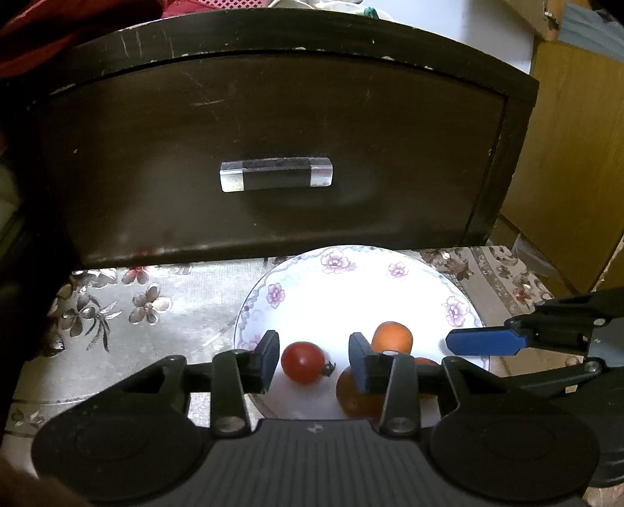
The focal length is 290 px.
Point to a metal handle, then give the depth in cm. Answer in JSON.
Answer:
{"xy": [275, 175], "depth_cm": 22.0}

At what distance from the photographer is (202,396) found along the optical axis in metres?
0.18

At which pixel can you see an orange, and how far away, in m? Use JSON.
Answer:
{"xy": [391, 336], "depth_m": 0.182}

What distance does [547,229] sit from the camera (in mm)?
598

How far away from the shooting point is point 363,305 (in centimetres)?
24.3

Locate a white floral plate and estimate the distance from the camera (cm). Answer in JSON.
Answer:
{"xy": [350, 284], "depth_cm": 25.4}

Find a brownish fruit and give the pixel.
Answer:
(357, 394)

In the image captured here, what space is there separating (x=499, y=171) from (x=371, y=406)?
287mm

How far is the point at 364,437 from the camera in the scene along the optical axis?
0.176ft

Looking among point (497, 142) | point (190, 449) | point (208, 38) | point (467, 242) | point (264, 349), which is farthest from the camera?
point (467, 242)

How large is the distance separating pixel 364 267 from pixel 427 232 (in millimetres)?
108

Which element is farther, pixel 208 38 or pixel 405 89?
pixel 405 89

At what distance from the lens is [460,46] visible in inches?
6.70

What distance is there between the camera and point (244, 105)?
0.629 ft

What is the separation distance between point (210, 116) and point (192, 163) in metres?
0.04

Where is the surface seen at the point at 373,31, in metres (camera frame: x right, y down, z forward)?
(0.046, -0.182, 0.162)

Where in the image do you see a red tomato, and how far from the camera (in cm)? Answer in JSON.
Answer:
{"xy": [303, 362], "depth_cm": 17.5}

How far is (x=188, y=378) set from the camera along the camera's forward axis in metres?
0.09

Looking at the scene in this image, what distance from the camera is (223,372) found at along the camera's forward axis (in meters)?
0.09

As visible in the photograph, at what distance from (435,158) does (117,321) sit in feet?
1.10

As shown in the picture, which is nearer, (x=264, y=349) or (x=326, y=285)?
(x=264, y=349)

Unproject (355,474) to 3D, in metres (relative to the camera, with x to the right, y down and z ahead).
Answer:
(0.008, 0.038, 0.044)
